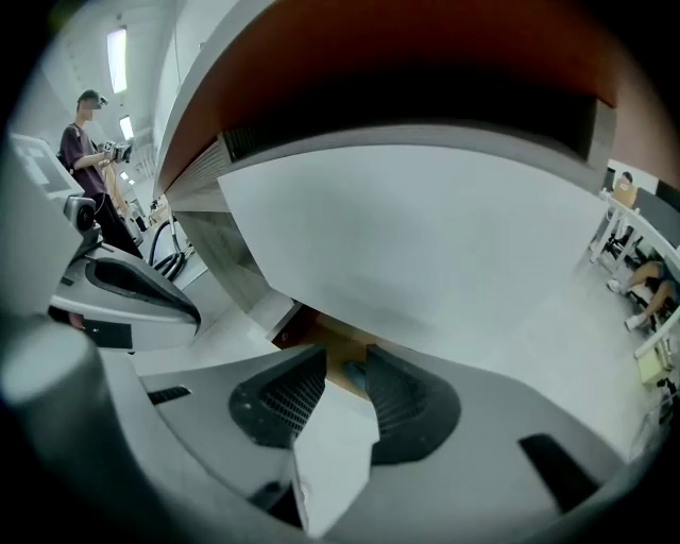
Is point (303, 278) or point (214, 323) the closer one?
point (303, 278)

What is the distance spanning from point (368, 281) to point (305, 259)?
0.042 metres

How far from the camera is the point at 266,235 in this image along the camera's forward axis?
0.105 m

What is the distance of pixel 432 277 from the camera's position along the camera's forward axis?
62 millimetres

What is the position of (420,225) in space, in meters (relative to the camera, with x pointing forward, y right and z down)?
(0.051, 0.026, -0.014)

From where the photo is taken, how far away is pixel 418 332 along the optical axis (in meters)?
0.090

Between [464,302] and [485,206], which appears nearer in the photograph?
[485,206]

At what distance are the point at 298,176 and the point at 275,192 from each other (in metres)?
0.020

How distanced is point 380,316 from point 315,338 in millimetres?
172

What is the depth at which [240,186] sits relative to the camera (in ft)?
0.279

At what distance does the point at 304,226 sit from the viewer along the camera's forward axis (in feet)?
0.264

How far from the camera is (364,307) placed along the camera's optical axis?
10.1 centimetres

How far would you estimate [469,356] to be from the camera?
82 millimetres

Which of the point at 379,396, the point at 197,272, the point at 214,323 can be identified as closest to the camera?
the point at 379,396

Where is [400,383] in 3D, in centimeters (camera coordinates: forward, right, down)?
(6.7, 2.7, 5.7)

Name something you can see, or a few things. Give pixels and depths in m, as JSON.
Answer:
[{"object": "open drawer", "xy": [405, 255], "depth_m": 0.062}]

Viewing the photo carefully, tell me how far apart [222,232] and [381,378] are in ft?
2.596

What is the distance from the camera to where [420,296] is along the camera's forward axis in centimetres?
7.2
